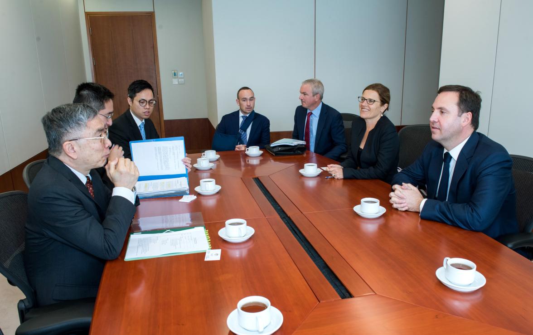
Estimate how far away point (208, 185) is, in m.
2.299
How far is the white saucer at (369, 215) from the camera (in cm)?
183.9
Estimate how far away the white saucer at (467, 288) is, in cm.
120.9
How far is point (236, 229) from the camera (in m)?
1.582
